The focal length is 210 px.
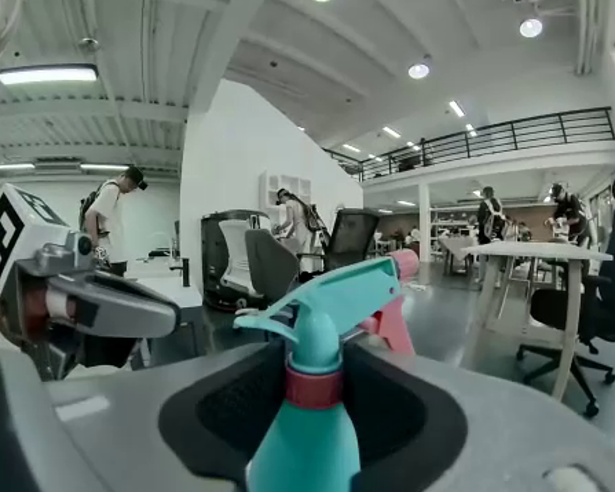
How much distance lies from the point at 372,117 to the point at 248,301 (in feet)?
23.56

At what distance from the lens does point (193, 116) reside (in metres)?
2.12

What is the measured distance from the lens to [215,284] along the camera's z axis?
7.047 ft

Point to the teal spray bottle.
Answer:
(303, 448)

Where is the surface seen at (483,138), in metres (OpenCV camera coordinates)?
(4.767, -2.930, 4.244)

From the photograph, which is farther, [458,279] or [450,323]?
[458,279]

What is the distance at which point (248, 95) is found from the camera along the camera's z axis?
324.3 cm

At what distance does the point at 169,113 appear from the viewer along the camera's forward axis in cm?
225.6

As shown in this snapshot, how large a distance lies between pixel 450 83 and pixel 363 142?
419.4 cm

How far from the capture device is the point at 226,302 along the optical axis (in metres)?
2.08

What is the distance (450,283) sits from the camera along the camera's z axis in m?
2.97

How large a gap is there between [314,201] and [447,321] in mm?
3147

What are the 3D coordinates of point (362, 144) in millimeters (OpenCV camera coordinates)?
(2346, -4388, 8267)

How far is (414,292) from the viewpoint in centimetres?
258.8

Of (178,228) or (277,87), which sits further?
(277,87)

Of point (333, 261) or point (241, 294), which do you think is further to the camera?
point (241, 294)

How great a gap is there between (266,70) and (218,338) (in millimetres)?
7032

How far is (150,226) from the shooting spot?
166.63 inches
